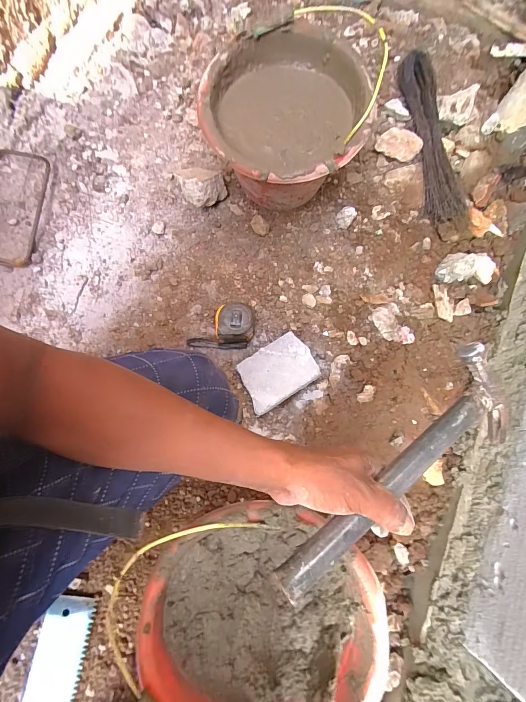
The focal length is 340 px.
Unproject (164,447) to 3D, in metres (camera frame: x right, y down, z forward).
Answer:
(-0.081, 0.079, 0.281)

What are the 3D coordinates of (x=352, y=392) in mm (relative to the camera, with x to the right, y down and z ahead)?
(180, 82, 681)

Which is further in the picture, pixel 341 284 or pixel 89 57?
pixel 89 57

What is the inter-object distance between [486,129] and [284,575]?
40.13 inches

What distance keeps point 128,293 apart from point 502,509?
31.62 inches

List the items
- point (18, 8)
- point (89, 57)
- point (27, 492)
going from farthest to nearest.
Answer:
1. point (89, 57)
2. point (18, 8)
3. point (27, 492)

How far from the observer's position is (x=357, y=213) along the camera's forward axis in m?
0.752

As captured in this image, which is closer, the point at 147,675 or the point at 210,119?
the point at 147,675

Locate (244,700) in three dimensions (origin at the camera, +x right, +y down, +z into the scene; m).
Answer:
(-0.024, 0.440, 0.428)

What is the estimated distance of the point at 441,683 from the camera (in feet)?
1.753

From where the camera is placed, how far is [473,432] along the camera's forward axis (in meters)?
0.652

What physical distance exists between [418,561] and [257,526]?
385 mm

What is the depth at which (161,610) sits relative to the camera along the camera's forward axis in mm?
444

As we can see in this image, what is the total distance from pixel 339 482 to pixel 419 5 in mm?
1265

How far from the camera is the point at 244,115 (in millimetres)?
636

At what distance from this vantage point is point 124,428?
27.5 centimetres

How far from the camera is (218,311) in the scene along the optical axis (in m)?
0.672

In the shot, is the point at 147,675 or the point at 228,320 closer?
the point at 147,675

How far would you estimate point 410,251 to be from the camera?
2.499ft

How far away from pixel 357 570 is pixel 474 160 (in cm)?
87.7

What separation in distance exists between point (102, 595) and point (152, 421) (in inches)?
19.71

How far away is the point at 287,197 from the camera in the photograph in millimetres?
690

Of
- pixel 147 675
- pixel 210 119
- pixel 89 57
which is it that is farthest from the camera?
pixel 89 57
